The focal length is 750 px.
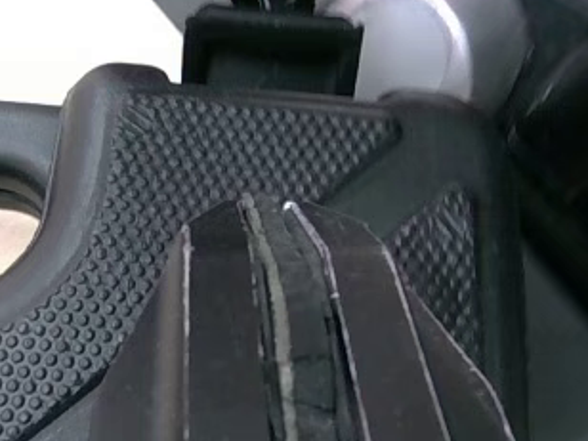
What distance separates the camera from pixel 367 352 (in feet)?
0.208

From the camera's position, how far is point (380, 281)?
73 mm

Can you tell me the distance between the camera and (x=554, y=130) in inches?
12.16

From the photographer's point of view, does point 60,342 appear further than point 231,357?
Yes

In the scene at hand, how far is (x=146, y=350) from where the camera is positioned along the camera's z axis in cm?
6.5

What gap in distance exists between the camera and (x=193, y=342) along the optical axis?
2.45 inches

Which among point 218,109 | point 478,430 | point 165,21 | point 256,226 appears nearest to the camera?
point 478,430

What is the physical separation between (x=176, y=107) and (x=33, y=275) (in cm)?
3.4

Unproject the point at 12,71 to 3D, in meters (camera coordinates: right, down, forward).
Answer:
(-0.070, -0.037, 0.184)

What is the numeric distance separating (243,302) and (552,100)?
26.9 centimetres

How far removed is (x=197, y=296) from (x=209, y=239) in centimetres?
1.9

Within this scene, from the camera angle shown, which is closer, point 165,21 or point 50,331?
point 50,331

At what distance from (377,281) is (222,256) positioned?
0.053 feet

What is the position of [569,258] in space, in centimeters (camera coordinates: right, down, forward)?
(11.7, 1.7, 33.0)

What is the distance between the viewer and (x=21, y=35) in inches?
7.46

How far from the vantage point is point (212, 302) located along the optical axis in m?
0.067

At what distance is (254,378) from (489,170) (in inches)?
2.75

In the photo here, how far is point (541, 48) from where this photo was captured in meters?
0.319

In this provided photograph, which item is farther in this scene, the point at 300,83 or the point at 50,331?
the point at 300,83

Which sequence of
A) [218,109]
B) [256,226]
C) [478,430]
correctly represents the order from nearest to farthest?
[478,430] < [256,226] < [218,109]

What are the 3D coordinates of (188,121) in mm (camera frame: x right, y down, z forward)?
(-16, -15, 116)

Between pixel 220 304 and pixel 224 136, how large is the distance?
2.08 inches

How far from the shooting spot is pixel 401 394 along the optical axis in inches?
2.39
